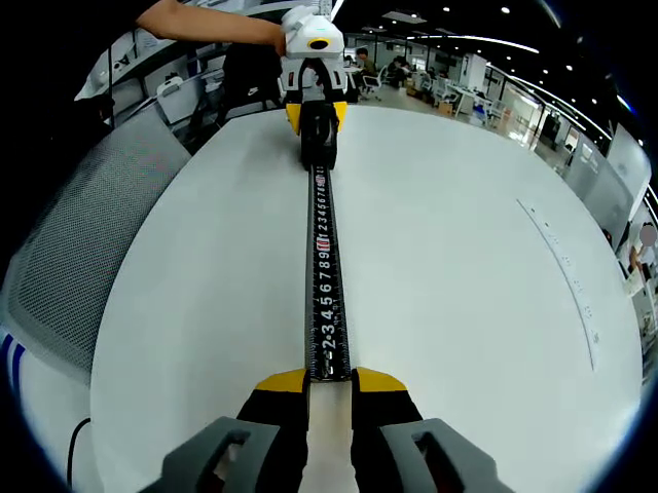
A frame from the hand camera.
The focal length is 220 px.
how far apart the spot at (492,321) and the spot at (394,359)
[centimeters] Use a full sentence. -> The 3D distance between the spot at (492,321) and the spot at (394,359) comes to 9.5 centimeters.
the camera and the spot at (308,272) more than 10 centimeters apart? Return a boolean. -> True
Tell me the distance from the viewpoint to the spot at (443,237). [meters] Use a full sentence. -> The range from the camera to the spot at (443,237) is 0.192 meters.
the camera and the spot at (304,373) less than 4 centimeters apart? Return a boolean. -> False
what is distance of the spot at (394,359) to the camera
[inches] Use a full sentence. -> In this image, the depth of the spot at (394,359) is roughly 5.1 inches.
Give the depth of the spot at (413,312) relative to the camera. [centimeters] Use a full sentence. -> The estimated depth of the spot at (413,312) from the camera is 14.8 centimeters.
